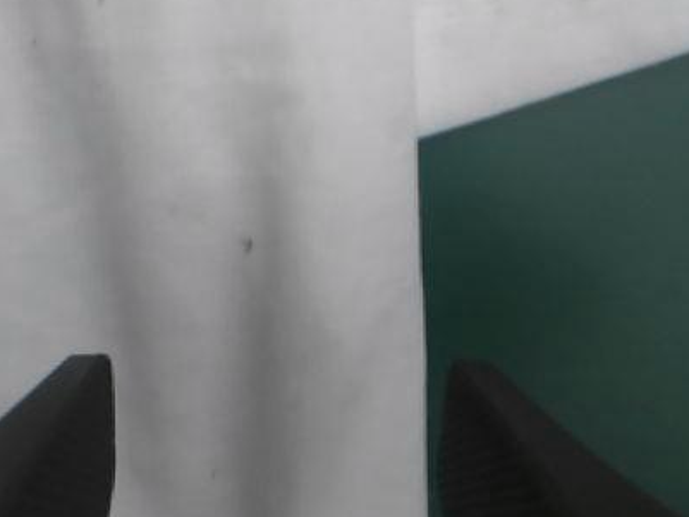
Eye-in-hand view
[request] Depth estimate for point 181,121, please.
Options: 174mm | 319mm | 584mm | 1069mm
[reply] 174mm
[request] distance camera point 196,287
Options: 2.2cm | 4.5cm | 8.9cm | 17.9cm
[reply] 17.9cm
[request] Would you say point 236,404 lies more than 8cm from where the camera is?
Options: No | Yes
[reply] Yes
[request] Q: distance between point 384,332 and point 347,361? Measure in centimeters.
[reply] 1.0cm.
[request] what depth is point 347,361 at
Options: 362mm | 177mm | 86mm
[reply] 177mm
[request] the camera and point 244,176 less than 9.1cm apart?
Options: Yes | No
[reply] No
